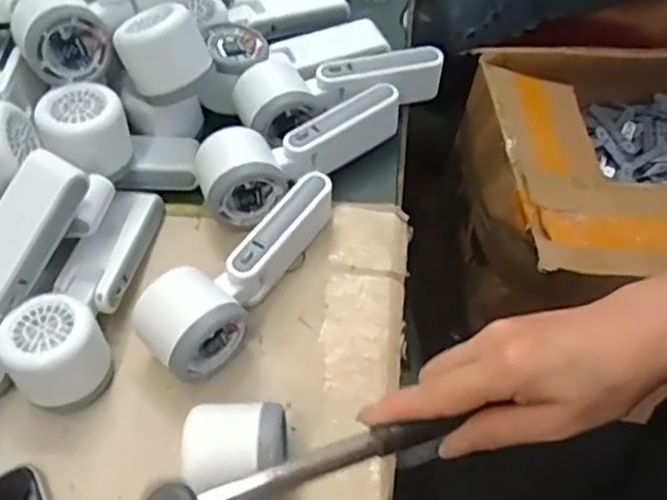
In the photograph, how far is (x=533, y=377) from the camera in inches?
12.39

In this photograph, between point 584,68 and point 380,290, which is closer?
point 380,290

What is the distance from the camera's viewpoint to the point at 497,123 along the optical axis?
823mm

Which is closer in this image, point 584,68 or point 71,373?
point 71,373

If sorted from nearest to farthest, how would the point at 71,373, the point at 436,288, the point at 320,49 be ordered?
the point at 71,373, the point at 320,49, the point at 436,288

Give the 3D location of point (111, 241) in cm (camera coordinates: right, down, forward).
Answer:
(-15.6, -0.6, 47.9)

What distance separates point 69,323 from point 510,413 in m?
0.265

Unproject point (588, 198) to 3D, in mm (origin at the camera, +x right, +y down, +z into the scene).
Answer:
(304, -62, 814)

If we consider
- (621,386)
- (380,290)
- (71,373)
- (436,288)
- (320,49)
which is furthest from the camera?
(436,288)

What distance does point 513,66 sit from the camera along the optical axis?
90.0 cm

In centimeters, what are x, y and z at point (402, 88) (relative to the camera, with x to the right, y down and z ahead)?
(5.6, -13.1, 55.3)

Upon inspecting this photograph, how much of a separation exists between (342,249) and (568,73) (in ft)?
1.872

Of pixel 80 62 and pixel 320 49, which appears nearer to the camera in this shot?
pixel 80 62

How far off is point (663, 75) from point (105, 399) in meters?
0.860

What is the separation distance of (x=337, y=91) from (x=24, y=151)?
0.762ft

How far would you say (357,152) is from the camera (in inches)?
20.78

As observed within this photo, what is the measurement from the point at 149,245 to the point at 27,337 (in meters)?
0.120

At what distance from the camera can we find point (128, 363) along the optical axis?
0.456m

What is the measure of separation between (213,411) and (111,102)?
0.226 meters

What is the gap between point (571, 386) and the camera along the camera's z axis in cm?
31.5

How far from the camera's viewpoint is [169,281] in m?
0.430

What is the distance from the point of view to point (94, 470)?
41.6 cm

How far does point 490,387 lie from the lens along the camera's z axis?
1.039 feet
